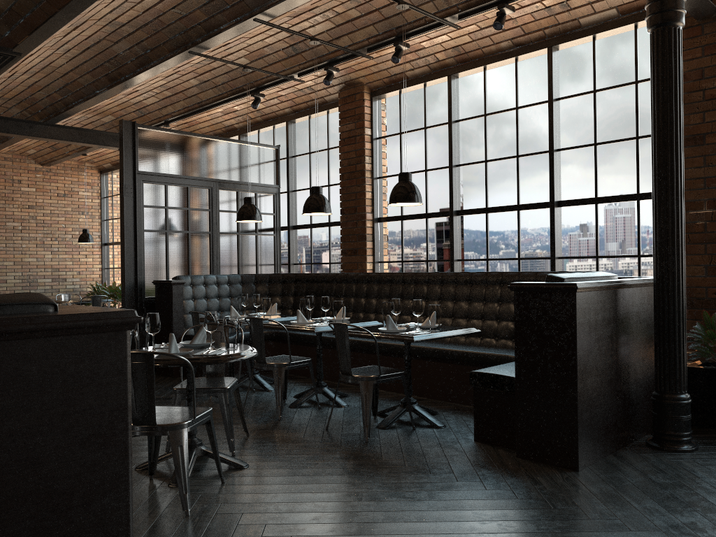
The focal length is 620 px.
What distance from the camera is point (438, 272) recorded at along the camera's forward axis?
21.6 feet

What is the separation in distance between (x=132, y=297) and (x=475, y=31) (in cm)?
496

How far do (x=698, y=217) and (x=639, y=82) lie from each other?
1.39 metres

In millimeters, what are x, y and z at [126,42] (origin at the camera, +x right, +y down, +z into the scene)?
(-2414, -2363, 6477)

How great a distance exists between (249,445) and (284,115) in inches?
231

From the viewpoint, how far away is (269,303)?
6425mm

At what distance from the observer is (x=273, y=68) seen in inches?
280

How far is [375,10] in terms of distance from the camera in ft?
18.9

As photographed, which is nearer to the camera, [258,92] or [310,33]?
[310,33]

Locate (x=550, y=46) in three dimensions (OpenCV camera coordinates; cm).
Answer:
(191, -220, 614)

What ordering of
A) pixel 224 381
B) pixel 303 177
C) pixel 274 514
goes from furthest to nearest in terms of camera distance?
pixel 303 177 → pixel 224 381 → pixel 274 514

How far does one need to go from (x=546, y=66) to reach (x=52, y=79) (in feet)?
19.5

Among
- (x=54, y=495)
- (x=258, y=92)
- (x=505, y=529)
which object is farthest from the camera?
(x=258, y=92)

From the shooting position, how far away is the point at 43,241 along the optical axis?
12911 mm

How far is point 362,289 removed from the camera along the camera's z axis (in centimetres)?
731

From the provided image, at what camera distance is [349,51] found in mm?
6237

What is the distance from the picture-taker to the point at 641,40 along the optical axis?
18.4ft

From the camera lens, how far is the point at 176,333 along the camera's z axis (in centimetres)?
733

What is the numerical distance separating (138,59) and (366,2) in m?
2.71

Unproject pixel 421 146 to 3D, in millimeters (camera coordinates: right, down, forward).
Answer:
(757, -1460, 7418)

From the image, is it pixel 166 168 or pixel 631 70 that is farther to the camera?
pixel 166 168

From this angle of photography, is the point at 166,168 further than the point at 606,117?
Yes

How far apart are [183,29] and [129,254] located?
2.85m
